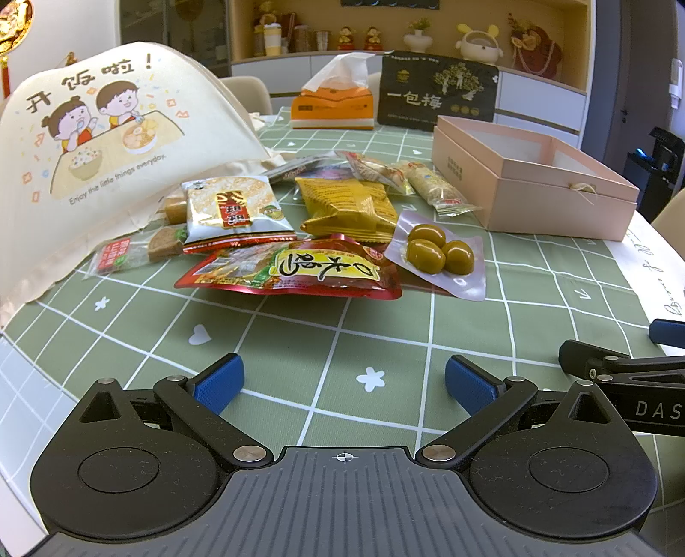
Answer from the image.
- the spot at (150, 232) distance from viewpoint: 25.8 cm
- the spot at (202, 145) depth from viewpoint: 31.6 cm
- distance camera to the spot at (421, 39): 115.6 cm
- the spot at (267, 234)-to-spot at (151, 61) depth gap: 4.3 cm
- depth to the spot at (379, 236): 23.2 cm
